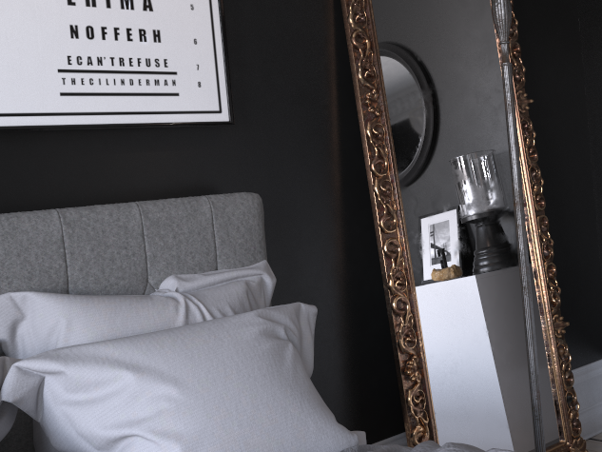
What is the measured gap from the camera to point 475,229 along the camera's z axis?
11.0 ft

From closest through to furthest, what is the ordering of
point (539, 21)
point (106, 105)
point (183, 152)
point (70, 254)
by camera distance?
point (70, 254) < point (106, 105) < point (183, 152) < point (539, 21)

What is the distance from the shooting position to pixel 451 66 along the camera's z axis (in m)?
3.37

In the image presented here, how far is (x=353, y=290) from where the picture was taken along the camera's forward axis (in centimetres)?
311

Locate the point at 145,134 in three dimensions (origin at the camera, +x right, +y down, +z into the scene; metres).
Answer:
(-0.47, -0.28, 2.62)

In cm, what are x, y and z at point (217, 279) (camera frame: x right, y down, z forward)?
(-24, 16, 250)

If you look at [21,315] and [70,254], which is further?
[70,254]

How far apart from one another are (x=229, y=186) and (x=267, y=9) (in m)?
0.63

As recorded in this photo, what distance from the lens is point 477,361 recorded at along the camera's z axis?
3271 millimetres

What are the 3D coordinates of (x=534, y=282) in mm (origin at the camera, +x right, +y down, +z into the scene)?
(990, 239, 3534)

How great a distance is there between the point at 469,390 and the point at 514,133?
109 centimetres

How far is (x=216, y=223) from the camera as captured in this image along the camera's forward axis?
257 centimetres

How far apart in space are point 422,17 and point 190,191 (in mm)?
1249

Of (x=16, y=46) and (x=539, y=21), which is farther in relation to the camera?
(x=539, y=21)

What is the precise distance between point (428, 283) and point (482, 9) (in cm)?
123

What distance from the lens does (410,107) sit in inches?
126

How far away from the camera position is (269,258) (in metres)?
2.89

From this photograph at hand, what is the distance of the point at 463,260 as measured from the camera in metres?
3.29

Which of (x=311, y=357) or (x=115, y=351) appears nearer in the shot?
(x=115, y=351)

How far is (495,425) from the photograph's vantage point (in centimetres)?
329

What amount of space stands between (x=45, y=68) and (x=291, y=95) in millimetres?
887

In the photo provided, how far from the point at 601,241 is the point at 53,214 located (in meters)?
2.78

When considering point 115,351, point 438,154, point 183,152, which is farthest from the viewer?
point 438,154
